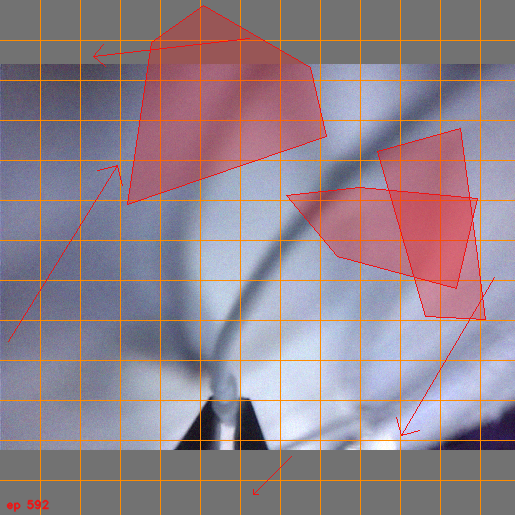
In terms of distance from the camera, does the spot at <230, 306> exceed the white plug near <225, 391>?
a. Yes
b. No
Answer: b
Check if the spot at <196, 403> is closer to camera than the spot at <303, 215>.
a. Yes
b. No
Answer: b
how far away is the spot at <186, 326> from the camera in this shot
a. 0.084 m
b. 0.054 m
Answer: a
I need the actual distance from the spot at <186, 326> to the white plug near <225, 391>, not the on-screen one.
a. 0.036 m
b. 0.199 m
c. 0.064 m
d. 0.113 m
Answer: a
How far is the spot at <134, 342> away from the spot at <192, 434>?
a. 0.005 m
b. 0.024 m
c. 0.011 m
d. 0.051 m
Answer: b
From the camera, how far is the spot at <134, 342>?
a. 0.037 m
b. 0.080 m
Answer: b
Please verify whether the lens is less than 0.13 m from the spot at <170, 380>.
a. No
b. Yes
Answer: b
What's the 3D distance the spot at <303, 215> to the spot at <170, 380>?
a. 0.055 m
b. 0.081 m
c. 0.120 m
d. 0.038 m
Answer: a
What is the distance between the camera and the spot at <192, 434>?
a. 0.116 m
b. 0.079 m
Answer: b
